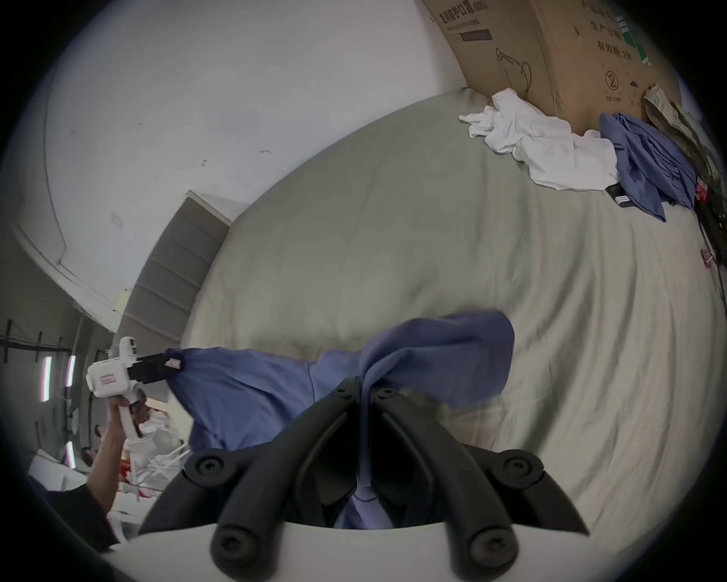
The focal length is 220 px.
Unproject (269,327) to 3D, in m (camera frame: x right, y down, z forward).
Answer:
(-0.180, 0.069, 0.381)

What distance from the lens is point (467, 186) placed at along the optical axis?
28.2 centimetres

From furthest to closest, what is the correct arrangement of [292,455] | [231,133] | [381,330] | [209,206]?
1. [209,206]
2. [231,133]
3. [381,330]
4. [292,455]

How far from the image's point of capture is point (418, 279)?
25.7 cm

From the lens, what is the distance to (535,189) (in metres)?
0.213

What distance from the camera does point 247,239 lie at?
29.54 inches

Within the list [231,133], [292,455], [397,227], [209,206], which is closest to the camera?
[292,455]

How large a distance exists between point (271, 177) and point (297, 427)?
1.204 meters

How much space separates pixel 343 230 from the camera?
0.391m

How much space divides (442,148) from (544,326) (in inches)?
15.26

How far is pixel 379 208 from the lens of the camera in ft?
1.200

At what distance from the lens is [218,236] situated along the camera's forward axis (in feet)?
3.682

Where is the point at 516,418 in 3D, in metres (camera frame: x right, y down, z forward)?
(0.134, 0.111, 0.137)

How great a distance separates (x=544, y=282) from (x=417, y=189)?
25.3 centimetres

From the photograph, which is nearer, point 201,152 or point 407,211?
point 407,211

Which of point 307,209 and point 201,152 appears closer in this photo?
point 307,209

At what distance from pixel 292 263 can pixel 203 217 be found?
3.634ft

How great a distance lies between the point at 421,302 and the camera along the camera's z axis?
0.241 metres

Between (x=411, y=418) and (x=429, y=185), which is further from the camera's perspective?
(x=429, y=185)

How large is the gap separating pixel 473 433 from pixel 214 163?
4.613 ft

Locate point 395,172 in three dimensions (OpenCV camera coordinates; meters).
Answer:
(0.065, -0.246, 0.400)

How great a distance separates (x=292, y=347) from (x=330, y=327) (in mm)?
81

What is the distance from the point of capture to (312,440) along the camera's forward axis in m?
0.060
